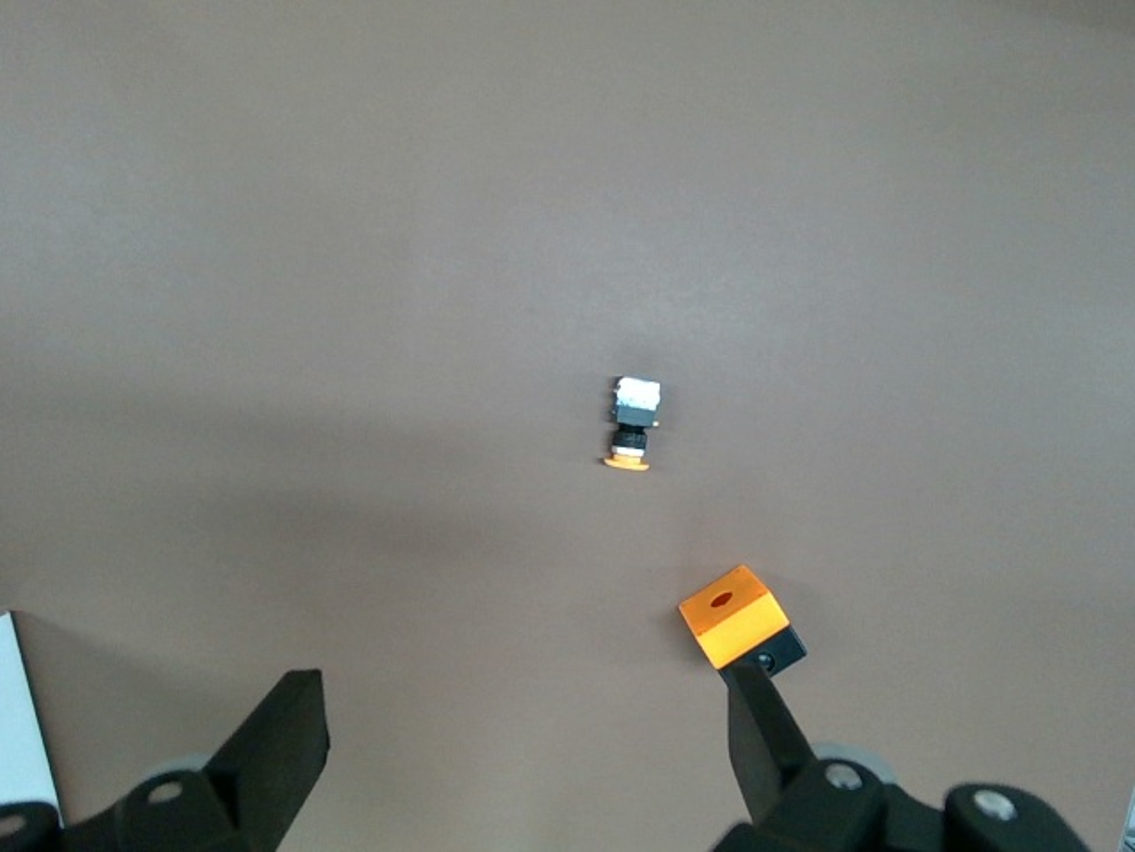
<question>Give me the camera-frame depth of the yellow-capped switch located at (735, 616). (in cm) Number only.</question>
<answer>55.6</answer>
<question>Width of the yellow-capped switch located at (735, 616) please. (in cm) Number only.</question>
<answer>7.2</answer>
